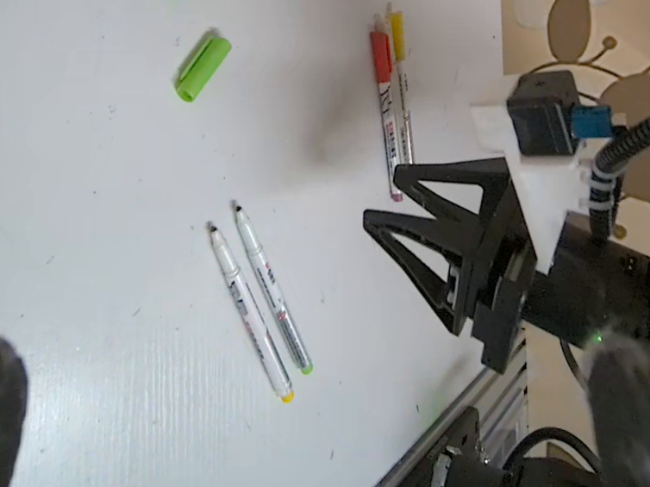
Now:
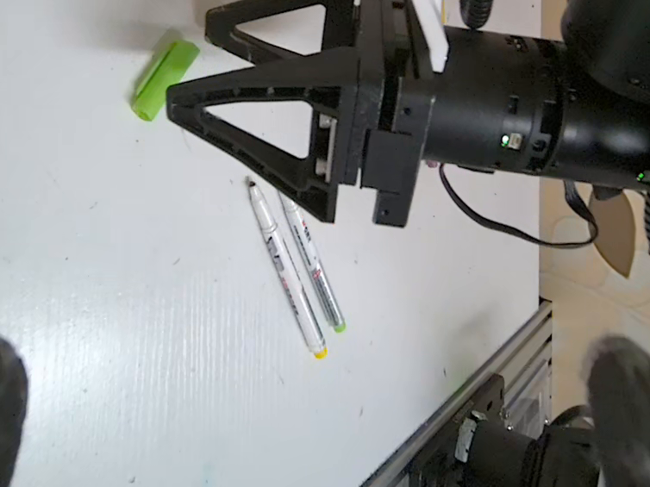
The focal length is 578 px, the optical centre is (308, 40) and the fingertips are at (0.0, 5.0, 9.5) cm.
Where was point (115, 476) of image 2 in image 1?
out of view
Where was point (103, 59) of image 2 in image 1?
[61, 114]
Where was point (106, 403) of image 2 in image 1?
[64, 463]
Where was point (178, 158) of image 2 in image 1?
[135, 208]
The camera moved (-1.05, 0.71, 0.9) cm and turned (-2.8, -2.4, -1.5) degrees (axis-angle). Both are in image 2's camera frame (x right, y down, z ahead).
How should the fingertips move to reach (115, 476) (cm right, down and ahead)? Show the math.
Match in image 1: out of view, so can't triangulate
Estimated depth ~ 25.6 cm
Right of the camera ~ -8.6 cm
Down from the camera ~ 18.1 cm
From the fingertips = (right, down, depth) - fingertips = (-8.6, 18.1, 25.6) - (0.0, 5.0, 9.5) = (-8.6, 13.1, 16.1) cm
Between the fingers? no
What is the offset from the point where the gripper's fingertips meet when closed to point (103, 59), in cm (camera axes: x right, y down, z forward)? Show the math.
Match in image 1: (61, 114)
Lens distortion: small, but non-square pixels can throw off triangulation
Estimated depth ~ 25.4 cm
Right of the camera = (x - centre x) * depth / focal length = (103 - 308) * 25.4 / 578 = -9.0 cm
Down from the camera = (y - centre y) * depth / focal length = (59 - 40) * 25.4 / 578 = 0.8 cm
From the fingertips = (right, down, depth) - fingertips = (-9.0, 0.8, 25.4) - (0.0, 5.0, 9.5) = (-9.0, -4.2, 15.9) cm
Between the fingers? no
